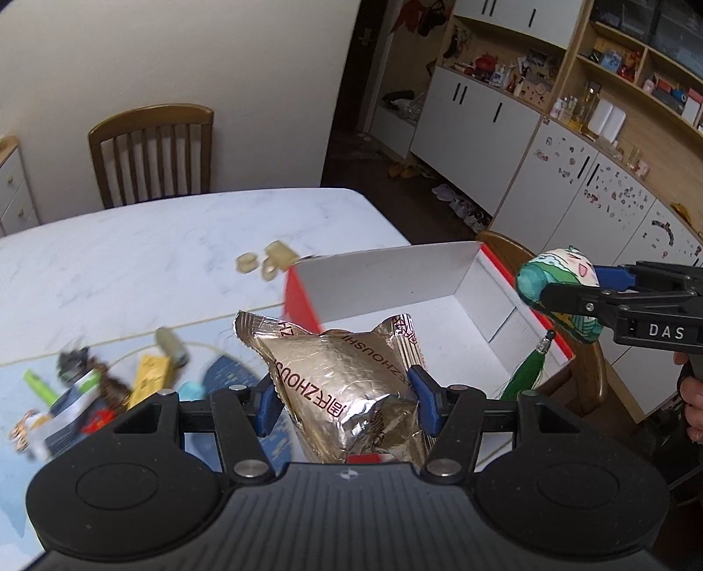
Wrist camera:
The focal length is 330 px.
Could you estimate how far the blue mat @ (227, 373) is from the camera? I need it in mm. 340 mm
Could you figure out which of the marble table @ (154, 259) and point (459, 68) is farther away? point (459, 68)
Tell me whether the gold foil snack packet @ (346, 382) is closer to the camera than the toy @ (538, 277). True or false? true
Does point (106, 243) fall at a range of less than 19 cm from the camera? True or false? false
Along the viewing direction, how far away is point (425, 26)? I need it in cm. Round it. 217 cm
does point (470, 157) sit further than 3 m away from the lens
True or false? false
